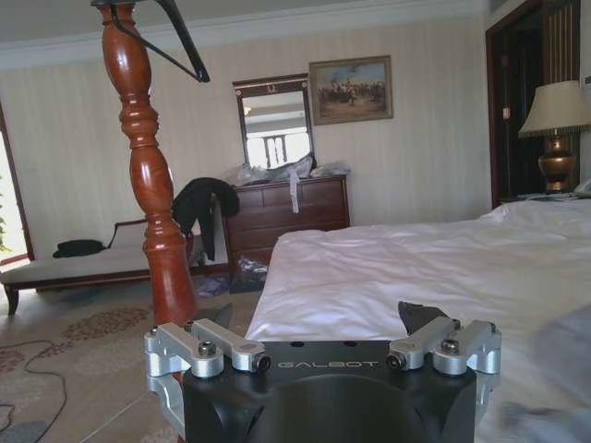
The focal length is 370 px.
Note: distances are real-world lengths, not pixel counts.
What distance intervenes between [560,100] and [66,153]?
431.6 centimetres

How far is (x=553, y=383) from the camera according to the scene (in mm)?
489

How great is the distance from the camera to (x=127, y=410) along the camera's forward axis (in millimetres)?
1581

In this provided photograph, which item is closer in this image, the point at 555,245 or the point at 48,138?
the point at 555,245

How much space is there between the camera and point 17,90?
3634 millimetres

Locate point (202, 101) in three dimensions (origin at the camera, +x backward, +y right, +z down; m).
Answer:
(-3.661, -0.966, -1.256)

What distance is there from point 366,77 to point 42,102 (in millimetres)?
3291

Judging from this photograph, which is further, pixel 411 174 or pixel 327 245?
pixel 411 174

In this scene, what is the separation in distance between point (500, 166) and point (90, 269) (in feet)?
13.08

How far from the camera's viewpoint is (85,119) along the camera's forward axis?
3673 millimetres

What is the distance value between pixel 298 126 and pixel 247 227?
1.16 m

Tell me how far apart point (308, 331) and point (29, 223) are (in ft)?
13.83

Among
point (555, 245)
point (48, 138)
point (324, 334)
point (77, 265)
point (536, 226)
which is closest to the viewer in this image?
point (324, 334)

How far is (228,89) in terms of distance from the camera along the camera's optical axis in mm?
3647

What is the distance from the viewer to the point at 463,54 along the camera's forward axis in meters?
3.62

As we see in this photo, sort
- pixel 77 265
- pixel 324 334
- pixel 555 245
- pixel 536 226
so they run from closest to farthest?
1. pixel 324 334
2. pixel 555 245
3. pixel 536 226
4. pixel 77 265

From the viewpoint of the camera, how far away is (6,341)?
254.8 cm

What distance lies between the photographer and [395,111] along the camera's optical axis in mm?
3695

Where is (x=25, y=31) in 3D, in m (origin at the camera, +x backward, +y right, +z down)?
(-3.345, -2.535, -1.805)

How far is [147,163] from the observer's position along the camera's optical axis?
0.71 metres

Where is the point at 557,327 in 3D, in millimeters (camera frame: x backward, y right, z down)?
(-644, 462, 181)

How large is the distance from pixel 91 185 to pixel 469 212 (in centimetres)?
397.5
